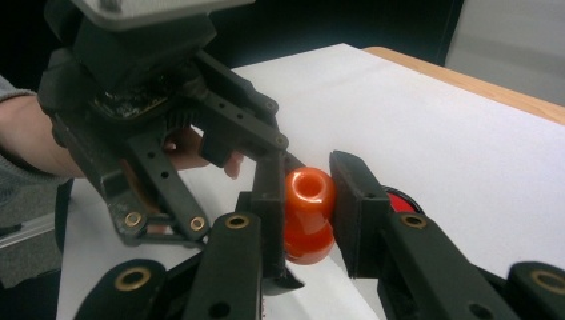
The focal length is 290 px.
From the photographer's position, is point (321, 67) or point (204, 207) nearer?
point (204, 207)

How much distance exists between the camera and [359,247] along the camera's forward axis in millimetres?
73

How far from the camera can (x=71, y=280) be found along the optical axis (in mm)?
203

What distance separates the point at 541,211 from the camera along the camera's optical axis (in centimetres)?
23.1

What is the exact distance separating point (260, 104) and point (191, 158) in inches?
2.20

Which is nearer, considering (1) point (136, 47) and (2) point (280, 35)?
(1) point (136, 47)

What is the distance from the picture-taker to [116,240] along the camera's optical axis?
0.752 feet

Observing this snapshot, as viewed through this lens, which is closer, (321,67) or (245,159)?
(245,159)

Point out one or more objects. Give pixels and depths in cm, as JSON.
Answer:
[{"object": "orange stamp", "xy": [308, 223], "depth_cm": 9.3}]

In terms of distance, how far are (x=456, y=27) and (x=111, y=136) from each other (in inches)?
73.33

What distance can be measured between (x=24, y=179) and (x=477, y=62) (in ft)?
6.027

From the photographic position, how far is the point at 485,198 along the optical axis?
24.5 cm

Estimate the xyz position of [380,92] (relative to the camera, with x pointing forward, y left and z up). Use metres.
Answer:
(0.413, -0.141, 0.096)

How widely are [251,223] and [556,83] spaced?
1.693 m

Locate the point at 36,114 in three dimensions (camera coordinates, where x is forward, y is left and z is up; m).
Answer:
(0.146, 0.124, 0.023)

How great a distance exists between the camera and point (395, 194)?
23.6 cm

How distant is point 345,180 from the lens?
8.1 cm

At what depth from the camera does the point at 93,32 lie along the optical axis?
0.091m
